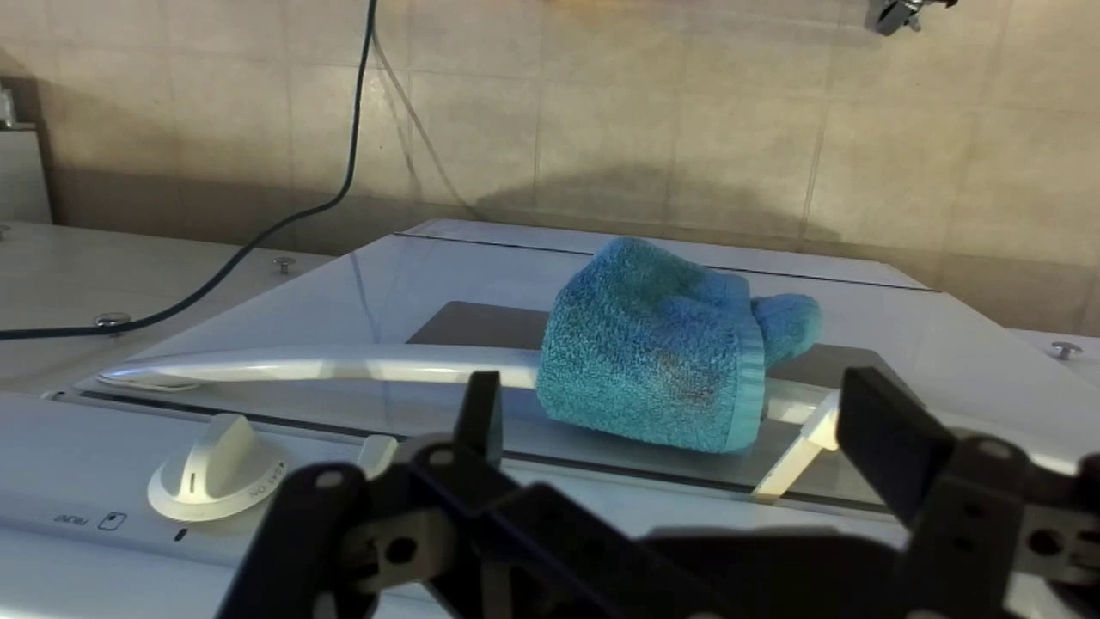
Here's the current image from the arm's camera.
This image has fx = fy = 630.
Width-wise, the blue towel comes in at 11.8 centimetres.
The distance from the camera to the blue towel is 33.0 centimetres.
